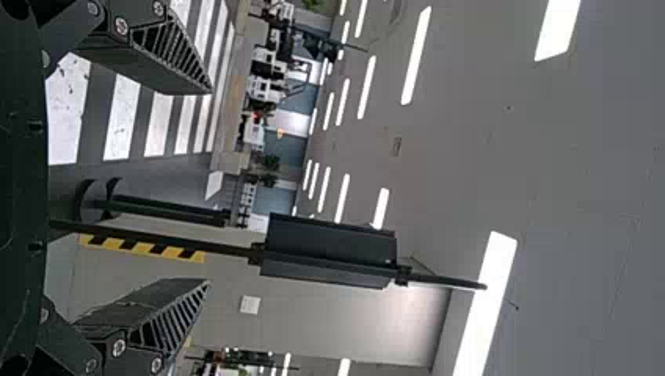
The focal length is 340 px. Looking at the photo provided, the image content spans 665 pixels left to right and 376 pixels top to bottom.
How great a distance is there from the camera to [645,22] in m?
1.576

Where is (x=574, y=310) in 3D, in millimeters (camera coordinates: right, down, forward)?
(1167, 602, 1622)

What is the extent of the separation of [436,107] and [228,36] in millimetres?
3759

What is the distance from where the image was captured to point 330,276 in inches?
71.88

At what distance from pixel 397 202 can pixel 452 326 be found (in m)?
1.811

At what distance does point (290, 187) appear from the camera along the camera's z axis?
11727 mm

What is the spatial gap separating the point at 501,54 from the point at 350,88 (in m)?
5.897

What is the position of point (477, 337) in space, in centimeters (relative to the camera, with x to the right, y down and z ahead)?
(96.9, 101.5, 226.0)

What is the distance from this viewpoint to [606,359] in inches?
56.81

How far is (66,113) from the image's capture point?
1808mm

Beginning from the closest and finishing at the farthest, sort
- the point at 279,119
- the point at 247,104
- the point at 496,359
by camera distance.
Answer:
the point at 496,359 < the point at 247,104 < the point at 279,119

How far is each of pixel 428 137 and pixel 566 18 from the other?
171.9 cm

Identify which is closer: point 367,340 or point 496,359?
point 496,359

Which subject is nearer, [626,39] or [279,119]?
[626,39]

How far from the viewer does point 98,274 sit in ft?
7.233

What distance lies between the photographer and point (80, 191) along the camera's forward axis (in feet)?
6.889

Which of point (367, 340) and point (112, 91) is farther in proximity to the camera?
point (367, 340)

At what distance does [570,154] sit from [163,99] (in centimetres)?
327.4

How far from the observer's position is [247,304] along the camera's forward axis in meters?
2.406

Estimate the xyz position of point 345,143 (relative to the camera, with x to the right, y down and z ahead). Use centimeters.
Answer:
(29.3, -98.8, 775.0)

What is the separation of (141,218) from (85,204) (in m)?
0.543

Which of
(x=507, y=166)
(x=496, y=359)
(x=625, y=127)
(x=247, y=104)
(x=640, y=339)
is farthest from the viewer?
(x=247, y=104)

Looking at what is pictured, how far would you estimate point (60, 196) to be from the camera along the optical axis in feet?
6.213
